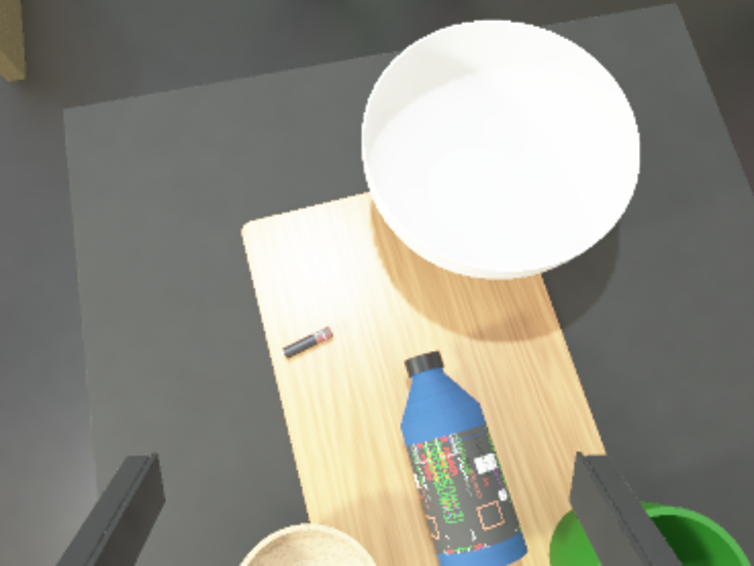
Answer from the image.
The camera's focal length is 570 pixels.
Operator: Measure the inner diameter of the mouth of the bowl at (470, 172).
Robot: 21 cm
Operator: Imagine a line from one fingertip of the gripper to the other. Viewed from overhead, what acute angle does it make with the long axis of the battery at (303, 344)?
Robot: 27°
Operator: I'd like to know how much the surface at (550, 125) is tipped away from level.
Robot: 47°
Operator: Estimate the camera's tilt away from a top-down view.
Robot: 16°
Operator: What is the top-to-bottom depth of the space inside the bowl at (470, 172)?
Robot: 9 cm
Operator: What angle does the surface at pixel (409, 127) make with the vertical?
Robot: 45°
